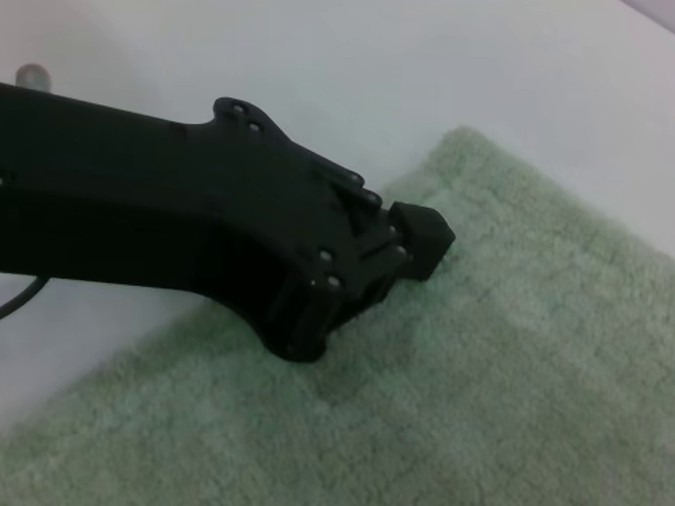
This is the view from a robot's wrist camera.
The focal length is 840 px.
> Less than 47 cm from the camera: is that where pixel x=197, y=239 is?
Yes.
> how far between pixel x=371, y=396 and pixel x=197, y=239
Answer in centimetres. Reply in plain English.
That's roughly 7.2 cm.
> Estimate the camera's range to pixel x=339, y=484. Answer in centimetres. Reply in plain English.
Its depth is about 22.8 cm.
